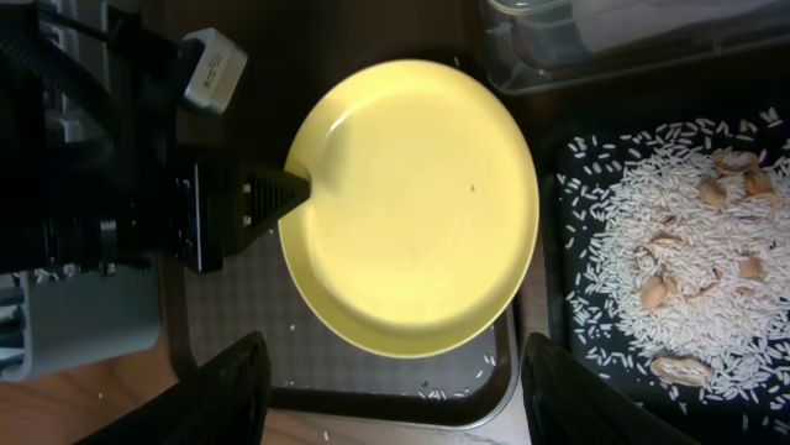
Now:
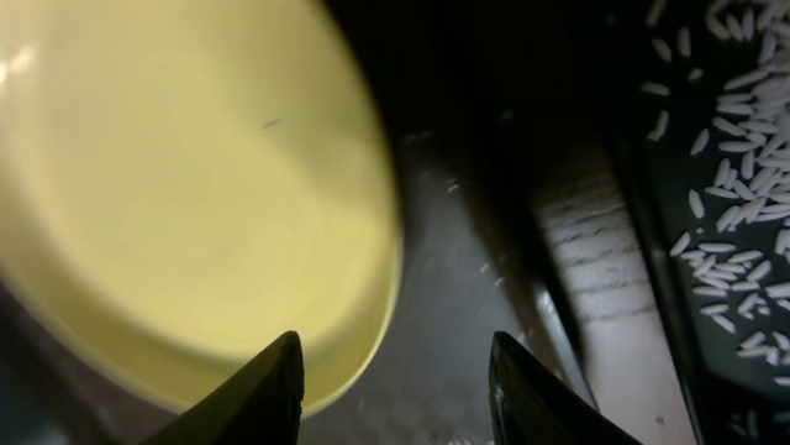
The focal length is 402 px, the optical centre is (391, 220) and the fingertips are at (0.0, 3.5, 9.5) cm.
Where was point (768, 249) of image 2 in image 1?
[601, 305]
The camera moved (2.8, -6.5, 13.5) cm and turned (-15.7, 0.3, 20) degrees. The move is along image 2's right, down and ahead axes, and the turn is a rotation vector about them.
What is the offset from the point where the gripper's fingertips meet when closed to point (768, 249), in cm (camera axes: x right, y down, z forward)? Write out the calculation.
Same point in image 1: (601, 305)
Lens distortion: small
Without the rotation = (601, 305) rotated by (15.7, -0.3, -20) degrees = (597, 119)
Shift in x = 597 − 768 = -171 px
Pixels from centre = 597 − 391 = 206 px
Depth = (focal length × move right − pixels from centre × move ahead) / shift = (402 × 2.8 − 206 × 13.5) / (-171) = (1125.6 − 2781) / (-171) = -1655.4 / (-171) = 9.7 cm
Right of the camera ≈ 9.2 cm
Down from the camera ≈ 0.7 cm
From the fingertips = (right, down, depth) − fingertips = (9.2, 0.7, 9.7) − (0.0, 3.5, 9.5) = (9.2, -2.8, 0.2) cm
Is that point where the fingertips would close? no
